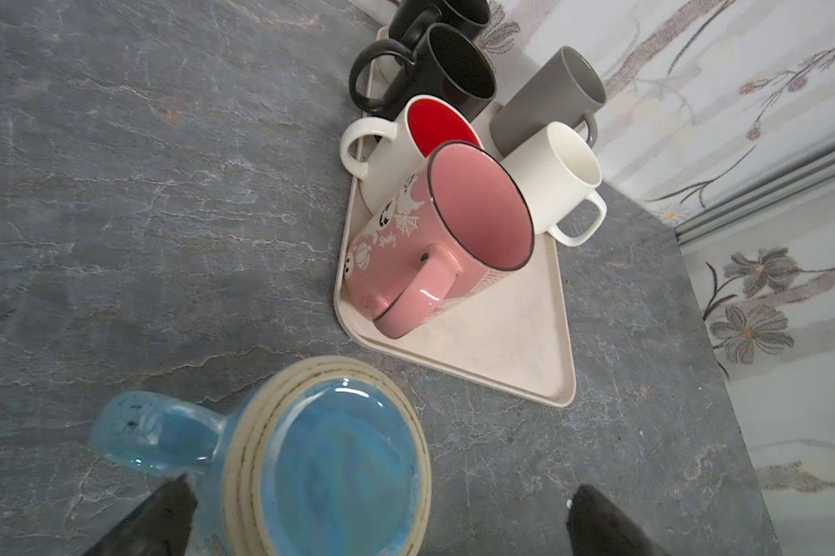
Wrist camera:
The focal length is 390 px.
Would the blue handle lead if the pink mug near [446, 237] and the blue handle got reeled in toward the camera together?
yes
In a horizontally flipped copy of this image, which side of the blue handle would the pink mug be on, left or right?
left
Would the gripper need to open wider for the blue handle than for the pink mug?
no
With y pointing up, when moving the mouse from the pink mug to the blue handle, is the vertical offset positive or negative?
negative
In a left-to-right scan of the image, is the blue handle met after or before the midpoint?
before
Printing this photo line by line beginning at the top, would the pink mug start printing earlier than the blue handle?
yes
